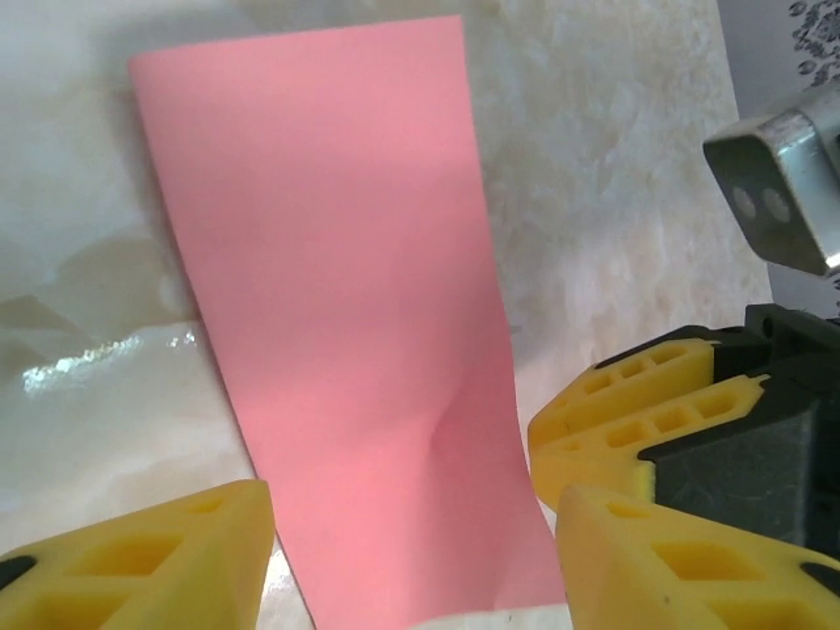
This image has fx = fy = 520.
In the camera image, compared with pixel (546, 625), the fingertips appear higher.
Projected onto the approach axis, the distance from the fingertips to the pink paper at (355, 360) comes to 3 in.
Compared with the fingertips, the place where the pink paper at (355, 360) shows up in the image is higher.
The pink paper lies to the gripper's left.
